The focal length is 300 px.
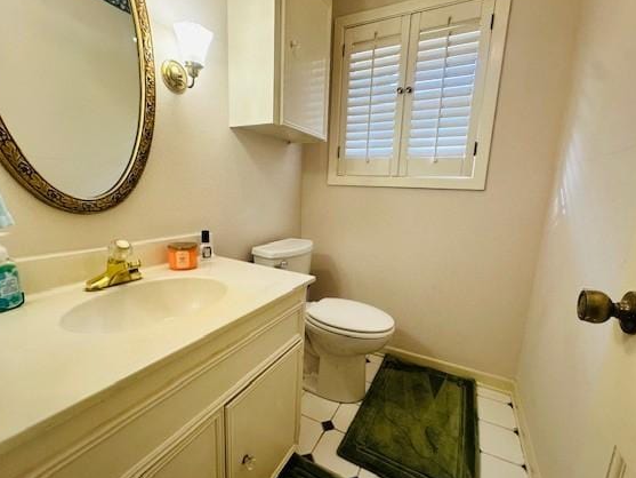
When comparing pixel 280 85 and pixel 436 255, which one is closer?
pixel 280 85

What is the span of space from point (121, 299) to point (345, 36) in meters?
1.76

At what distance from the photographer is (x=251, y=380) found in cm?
79

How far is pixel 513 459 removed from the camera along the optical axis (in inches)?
47.6

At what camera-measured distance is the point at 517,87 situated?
1.41m

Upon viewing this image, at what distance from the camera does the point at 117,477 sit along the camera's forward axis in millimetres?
478

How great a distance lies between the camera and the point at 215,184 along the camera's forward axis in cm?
127

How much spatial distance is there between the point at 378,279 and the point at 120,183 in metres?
1.42

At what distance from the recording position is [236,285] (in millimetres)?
894

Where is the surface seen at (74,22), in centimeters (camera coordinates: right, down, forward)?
(-66, -59, 80)

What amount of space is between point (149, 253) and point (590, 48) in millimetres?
1743

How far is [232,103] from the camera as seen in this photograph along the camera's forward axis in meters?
1.27

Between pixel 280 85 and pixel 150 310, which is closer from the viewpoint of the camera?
pixel 150 310

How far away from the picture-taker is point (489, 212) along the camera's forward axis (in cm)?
153

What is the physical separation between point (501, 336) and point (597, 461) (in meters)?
1.22

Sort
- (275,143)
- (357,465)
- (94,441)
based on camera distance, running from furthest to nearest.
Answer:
(275,143) → (357,465) → (94,441)

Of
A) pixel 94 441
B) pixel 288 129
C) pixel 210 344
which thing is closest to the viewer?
pixel 94 441

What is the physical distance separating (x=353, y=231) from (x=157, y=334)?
4.63 feet

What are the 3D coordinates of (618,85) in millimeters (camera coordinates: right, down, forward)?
(846, -433, 864)

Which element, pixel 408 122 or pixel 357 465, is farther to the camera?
pixel 408 122

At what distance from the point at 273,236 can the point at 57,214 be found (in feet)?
3.35

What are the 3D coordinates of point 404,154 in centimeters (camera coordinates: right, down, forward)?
(48, -47, 167)

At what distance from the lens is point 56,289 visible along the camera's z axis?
31.0 inches
